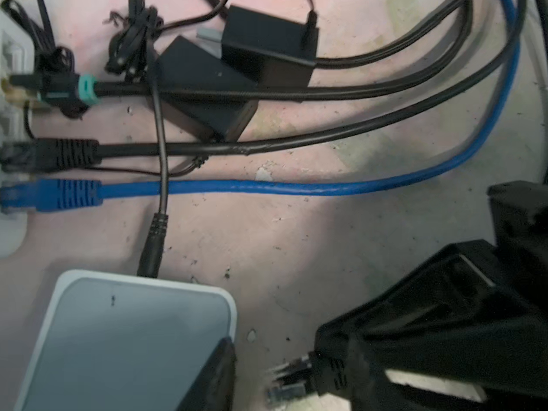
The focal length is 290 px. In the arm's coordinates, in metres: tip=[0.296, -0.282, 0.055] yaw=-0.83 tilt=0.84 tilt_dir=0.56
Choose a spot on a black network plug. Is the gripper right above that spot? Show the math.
Black network plug: at (289, 383)
Where the gripper would land: (265, 333)
Error right in the image ≈ 0.008 m
Error up in the image ≈ -0.015 m
Image right, in the arm's axes = (cos(yaw), sin(yaw)) = (cos(-0.83), sin(-0.83)) = (0.675, -0.738)
Image up, in the arm's axes = (-sin(yaw), cos(yaw)) = (0.738, 0.675)
Move = error right × image right + error up × image up = 0.008 × (0.675, -0.738) + (-0.015) × (0.738, 0.675) = (-0.006, -0.016) m
Goal = tip + move = (0.296, -0.282) + (-0.006, -0.016) = (0.290, -0.298) m
Length of the move = √((-0.006)² + (-0.016)²) = 0.017 m
Lined up (within 0.02 m)? 0.017 < 0.02, so yes
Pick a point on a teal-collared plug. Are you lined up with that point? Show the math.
Teal-collared plug: at (63, 89)
Where the gripper would land: (265, 333)
Error right in the image ≈ -0.093 m
Error up in the image ≈ 0.094 m
Image right, in the arm's axes = (cos(yaw), sin(yaw)) = (cos(-0.83), sin(-0.83)) = (0.675, -0.738)
Image up, in the arm's axes = (-sin(yaw), cos(yaw)) = (0.738, 0.675)
Move = error right × image right + error up × image up = -0.093 × (0.675, -0.738) + 0.094 × (0.738, 0.675) = (0.007, 0.132) m
Goal = tip + move = (0.296, -0.282) + (0.007, 0.132) = (0.303, -0.150) m
Length of the move = √(0.007² + 0.132²) = 0.132 m
Lined up (within 0.02 m)? 0.132 ≥ 0.02, so no
